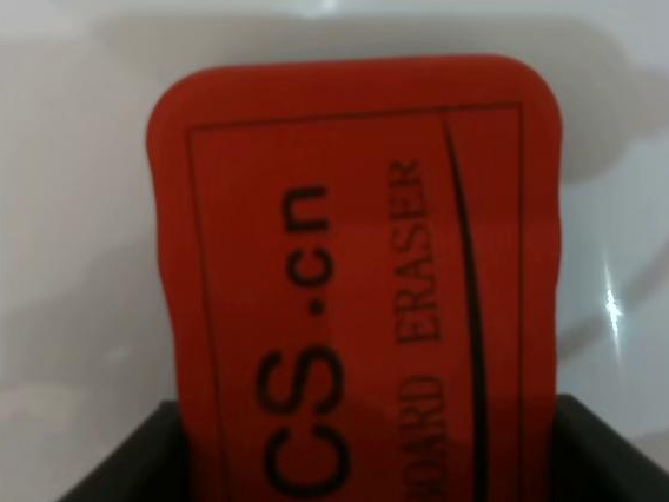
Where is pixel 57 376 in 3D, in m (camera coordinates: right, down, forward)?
(-0.050, 0.023, 0.131)

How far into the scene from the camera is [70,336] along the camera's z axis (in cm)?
12.9

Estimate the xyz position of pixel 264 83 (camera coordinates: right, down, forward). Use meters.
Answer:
(-0.009, -0.021, 0.090)

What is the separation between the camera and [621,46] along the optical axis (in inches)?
5.00

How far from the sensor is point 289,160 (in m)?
0.090

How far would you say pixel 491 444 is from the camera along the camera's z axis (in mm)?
98

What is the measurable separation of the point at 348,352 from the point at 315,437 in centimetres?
1.3

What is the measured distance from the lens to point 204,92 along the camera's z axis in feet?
0.295

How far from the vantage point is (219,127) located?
0.090 meters

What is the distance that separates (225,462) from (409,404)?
26 millimetres

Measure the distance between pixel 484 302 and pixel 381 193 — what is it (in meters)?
0.020

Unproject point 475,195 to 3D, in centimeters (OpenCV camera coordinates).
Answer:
(1.8, -0.7, 9.2)

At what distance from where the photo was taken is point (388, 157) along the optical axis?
91 millimetres

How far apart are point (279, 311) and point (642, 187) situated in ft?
0.261

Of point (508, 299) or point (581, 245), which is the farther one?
point (581, 245)

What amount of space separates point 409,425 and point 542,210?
3.4 centimetres

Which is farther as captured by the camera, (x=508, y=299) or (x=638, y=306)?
(x=638, y=306)

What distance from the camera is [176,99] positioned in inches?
3.54

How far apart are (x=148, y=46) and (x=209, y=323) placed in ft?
0.167

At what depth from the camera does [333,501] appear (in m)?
0.098

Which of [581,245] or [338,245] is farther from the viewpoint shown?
[581,245]
